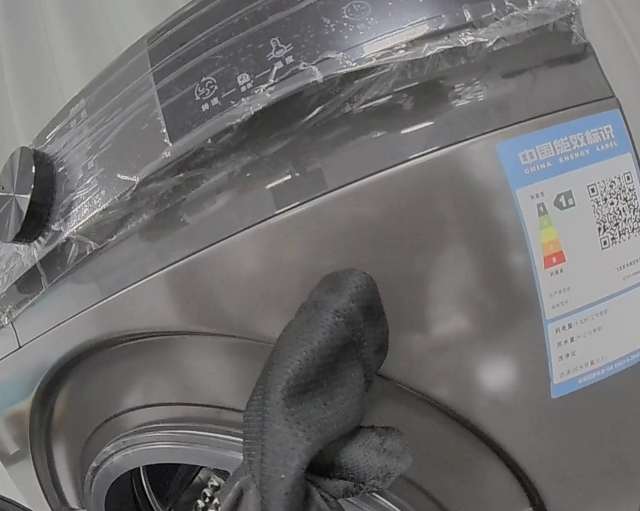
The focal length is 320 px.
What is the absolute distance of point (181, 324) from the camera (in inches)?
5.82

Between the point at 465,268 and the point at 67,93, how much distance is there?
37.29 inches

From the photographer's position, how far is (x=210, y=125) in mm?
128

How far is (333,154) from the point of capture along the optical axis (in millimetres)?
128

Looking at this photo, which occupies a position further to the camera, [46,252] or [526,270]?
[46,252]

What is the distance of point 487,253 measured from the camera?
125mm

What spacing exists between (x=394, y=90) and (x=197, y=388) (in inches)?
6.80

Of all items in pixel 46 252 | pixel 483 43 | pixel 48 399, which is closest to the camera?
pixel 483 43

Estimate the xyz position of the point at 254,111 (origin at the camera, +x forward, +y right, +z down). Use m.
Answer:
(0.123, -0.024, -0.058)

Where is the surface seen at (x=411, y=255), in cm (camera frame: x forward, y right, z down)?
(12.9, 3.6, -0.1)

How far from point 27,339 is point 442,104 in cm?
29.0

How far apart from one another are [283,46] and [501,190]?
0.10 meters

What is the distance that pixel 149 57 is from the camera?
14.2 cm

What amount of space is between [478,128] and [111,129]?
170 millimetres

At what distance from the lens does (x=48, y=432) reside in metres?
0.19

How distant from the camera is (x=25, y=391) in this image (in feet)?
0.60

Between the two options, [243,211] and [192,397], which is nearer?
[243,211]

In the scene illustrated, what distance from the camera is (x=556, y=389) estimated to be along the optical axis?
124 millimetres

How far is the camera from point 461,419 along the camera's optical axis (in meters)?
0.13

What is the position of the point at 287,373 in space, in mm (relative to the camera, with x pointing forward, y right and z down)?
(74, -7, 28)

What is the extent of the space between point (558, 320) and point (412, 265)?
0.230 ft

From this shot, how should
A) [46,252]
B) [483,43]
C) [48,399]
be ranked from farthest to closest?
[48,399] → [46,252] → [483,43]
